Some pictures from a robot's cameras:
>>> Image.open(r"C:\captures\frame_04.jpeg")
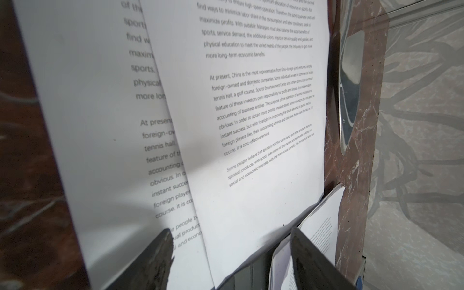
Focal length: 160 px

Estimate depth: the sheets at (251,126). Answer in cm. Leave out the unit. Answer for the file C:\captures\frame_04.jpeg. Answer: 13.7
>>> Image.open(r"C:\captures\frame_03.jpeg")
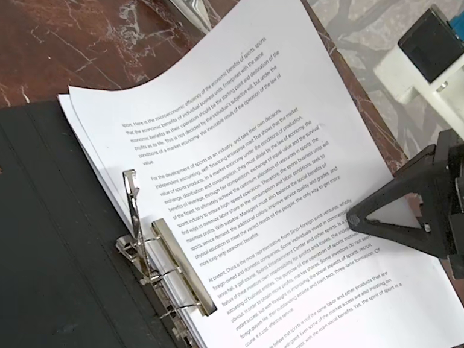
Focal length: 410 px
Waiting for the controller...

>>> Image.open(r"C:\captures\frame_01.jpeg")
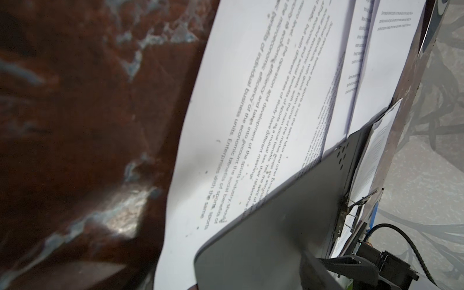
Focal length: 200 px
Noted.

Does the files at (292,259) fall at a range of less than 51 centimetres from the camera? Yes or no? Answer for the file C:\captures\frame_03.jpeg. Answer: Yes.
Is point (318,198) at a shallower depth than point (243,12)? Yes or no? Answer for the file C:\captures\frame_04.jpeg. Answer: No.
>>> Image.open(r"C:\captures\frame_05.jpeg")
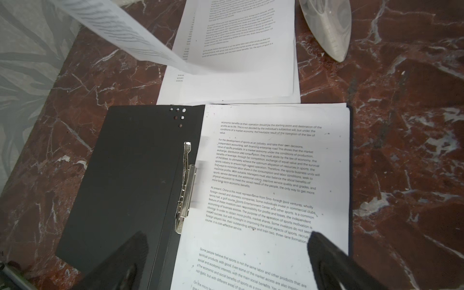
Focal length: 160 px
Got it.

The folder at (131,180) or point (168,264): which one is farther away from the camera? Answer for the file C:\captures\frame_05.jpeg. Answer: folder at (131,180)
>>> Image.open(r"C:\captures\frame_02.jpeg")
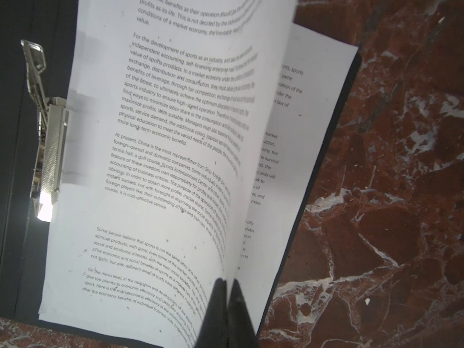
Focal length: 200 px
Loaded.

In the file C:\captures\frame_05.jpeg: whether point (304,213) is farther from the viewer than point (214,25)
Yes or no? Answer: No.
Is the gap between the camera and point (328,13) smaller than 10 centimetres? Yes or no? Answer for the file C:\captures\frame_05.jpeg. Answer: No.
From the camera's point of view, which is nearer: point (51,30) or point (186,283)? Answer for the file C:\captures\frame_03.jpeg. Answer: point (186,283)
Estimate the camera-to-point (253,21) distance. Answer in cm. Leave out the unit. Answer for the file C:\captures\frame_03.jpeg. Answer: 32.4
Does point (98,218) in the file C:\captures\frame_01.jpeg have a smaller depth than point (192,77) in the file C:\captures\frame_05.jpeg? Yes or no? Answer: Yes.
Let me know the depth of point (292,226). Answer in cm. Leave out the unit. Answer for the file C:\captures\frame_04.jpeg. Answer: 20.2
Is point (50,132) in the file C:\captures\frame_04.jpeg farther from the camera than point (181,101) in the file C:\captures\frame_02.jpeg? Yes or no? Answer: No.
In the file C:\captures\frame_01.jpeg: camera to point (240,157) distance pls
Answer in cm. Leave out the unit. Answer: 11.0
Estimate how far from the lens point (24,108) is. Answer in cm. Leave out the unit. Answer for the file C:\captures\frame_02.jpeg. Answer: 15.0
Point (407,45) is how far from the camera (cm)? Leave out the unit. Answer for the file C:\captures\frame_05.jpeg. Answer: 22.1
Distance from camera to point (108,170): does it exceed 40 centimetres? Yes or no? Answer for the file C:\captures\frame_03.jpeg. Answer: No.
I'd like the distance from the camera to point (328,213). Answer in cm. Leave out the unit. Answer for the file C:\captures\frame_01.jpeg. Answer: 27.6
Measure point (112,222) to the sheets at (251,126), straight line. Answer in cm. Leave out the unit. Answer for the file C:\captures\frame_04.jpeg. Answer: 10.7
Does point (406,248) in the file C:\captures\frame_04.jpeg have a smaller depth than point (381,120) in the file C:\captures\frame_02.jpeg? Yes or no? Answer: No.
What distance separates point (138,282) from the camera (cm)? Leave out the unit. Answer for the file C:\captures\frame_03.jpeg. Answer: 26.9
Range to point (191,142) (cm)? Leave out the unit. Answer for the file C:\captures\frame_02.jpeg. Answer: 16.4
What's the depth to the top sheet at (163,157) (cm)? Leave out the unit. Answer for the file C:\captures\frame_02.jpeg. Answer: 16.4
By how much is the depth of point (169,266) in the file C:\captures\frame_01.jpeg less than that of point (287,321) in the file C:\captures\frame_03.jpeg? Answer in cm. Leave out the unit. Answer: 22.0
